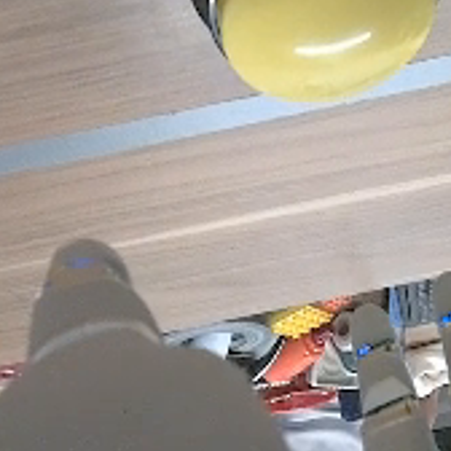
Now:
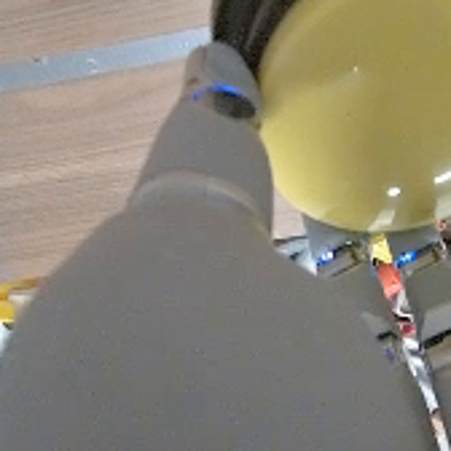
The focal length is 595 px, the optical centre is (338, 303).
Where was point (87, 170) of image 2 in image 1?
out of view
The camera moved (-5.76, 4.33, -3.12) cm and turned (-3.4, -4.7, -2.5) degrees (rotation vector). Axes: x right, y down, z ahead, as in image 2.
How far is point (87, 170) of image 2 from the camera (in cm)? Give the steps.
Same point in image 1: out of view, so can't triangulate
Estimated depth ~ 40.6 cm
